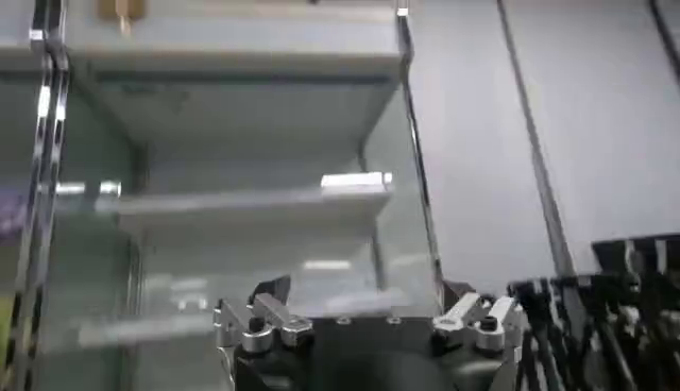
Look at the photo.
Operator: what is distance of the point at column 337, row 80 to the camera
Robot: approx. 1.14 meters
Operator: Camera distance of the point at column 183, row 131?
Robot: approx. 1.32 meters
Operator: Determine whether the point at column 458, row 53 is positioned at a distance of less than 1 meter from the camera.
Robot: no
